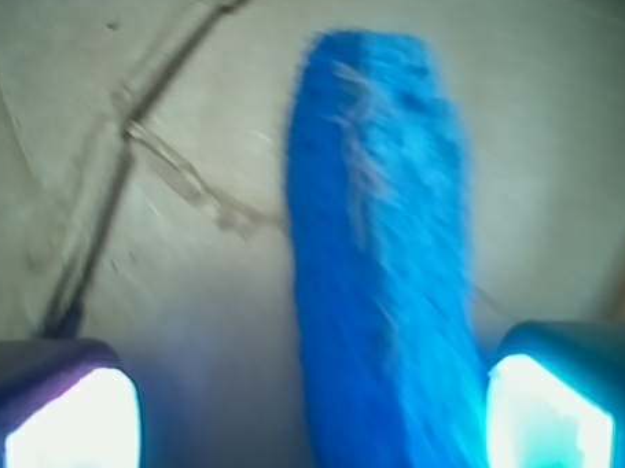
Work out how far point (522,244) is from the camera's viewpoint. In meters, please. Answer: Approximately 0.085 m.
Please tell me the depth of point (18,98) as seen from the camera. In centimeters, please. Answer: Approximately 8.2 cm.
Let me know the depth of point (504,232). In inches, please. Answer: Approximately 3.4 in.
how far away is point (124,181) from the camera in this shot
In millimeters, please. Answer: Approximately 82 mm.
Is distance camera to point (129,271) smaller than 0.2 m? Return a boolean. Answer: True
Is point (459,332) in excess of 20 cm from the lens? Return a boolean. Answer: False
